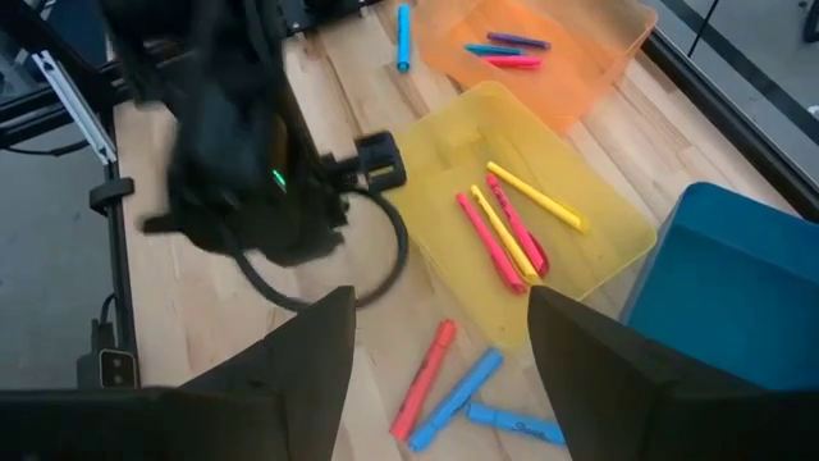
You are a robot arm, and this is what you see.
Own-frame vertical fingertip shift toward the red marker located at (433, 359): Down
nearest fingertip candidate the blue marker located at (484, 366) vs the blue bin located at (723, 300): The blue marker
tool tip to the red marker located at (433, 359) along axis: 24.3 centimetres
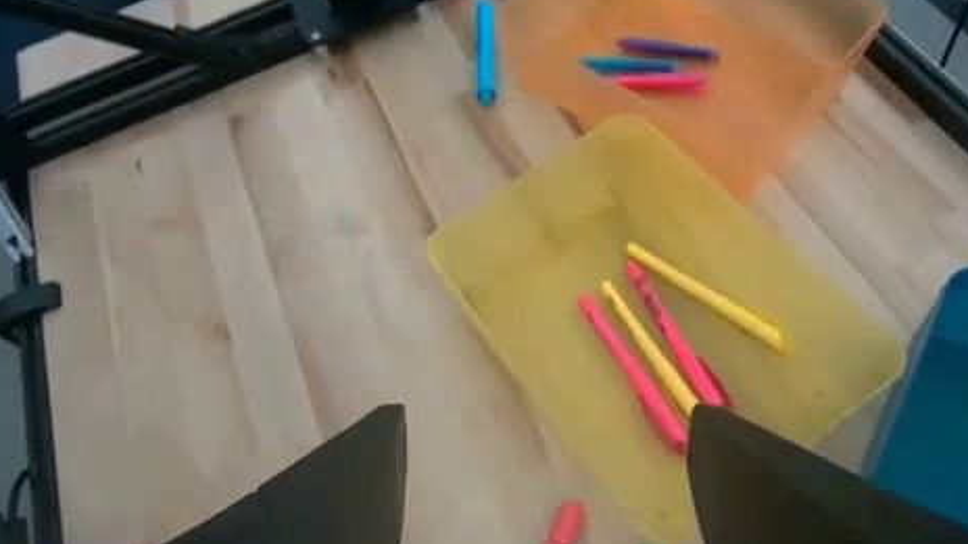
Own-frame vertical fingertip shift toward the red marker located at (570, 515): Down
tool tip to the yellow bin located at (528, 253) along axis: 41.5 centimetres
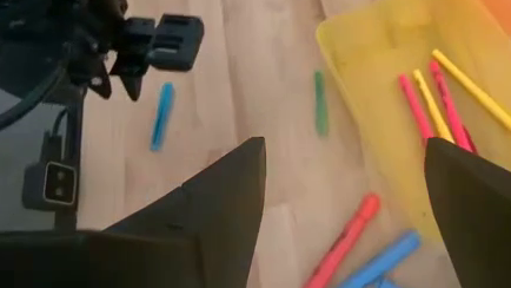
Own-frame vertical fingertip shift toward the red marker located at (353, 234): Down
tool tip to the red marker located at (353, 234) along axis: 21.6 centimetres
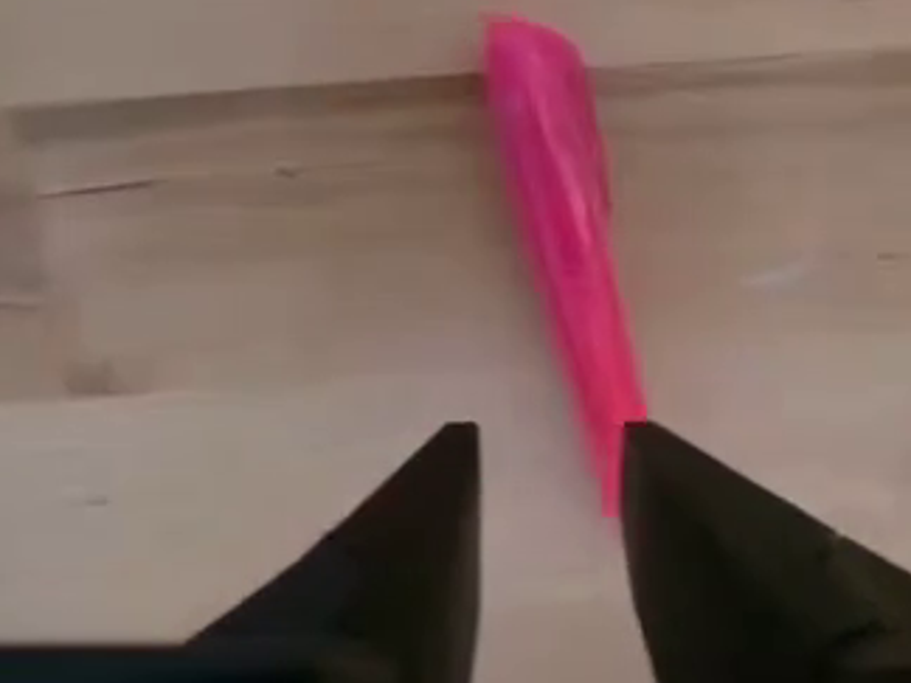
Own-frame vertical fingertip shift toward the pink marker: Up
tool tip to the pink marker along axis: 3.5 centimetres
